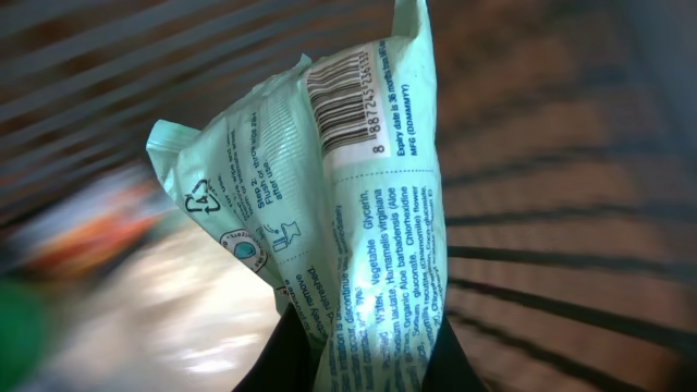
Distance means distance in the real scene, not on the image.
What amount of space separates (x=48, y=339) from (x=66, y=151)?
14.5 cm

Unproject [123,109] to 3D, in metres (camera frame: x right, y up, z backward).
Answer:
(-0.121, 0.047, -0.188)

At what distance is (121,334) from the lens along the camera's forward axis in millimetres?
261

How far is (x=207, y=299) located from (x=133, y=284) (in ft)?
0.180

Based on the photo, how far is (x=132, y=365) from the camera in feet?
0.857

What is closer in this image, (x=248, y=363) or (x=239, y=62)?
(x=239, y=62)

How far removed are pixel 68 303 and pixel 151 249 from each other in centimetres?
6.9

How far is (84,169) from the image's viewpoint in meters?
0.224

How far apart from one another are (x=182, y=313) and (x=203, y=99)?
15.8cm

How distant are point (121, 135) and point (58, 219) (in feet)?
0.291

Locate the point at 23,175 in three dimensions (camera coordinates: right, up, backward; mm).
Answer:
(-181, 12, -194)

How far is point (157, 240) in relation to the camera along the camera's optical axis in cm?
26.4

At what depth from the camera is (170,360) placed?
264 millimetres

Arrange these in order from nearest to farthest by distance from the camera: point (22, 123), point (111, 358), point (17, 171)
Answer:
point (22, 123)
point (17, 171)
point (111, 358)

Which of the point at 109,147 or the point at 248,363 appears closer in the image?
the point at 109,147

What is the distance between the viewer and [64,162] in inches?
8.06

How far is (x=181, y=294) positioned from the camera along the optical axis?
265 mm

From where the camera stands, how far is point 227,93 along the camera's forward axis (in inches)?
9.23

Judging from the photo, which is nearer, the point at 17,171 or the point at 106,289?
the point at 17,171

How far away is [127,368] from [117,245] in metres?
0.093

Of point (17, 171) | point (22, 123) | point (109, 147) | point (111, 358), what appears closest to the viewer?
point (22, 123)

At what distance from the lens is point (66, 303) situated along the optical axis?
25.5cm

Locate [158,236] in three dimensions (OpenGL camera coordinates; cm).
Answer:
(-14.4, -3.0, -26.5)
